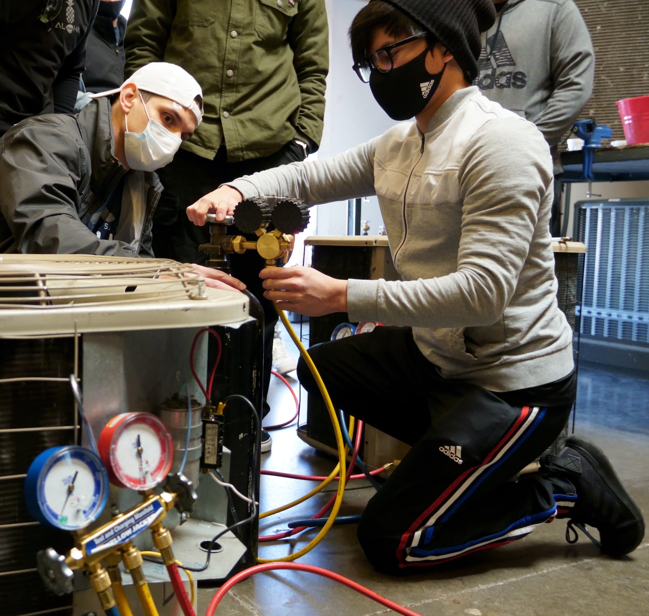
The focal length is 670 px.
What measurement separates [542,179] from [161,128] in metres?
0.92

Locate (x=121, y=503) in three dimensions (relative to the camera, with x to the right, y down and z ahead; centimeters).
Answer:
(-24, 23, 78)

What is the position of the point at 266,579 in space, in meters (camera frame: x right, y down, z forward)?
(-0.11, 0.50, 1.23)

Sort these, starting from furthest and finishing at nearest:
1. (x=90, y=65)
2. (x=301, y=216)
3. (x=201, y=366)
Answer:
1. (x=90, y=65)
2. (x=301, y=216)
3. (x=201, y=366)

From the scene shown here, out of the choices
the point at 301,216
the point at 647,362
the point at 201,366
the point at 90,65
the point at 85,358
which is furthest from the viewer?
the point at 647,362

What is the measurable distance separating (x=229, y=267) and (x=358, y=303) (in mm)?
286

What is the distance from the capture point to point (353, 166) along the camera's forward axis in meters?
1.54

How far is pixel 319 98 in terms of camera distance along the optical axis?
2028 mm

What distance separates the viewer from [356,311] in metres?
1.17

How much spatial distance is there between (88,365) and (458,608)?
79 cm

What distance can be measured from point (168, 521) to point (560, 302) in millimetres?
1337

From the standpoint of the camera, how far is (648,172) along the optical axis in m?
3.57

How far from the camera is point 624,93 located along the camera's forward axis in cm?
403

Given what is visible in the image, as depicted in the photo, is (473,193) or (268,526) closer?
(473,193)

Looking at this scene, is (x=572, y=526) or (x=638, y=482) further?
(x=638, y=482)

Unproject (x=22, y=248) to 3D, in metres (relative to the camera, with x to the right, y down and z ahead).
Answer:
(-0.58, -0.11, 1.30)

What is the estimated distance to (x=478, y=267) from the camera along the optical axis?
1129 mm

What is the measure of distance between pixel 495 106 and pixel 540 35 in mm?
1246

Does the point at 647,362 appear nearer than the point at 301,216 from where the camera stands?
No

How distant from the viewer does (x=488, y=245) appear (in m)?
1.14

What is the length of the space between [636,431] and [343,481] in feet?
4.64

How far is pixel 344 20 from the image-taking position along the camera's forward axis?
5114mm

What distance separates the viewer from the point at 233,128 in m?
1.83
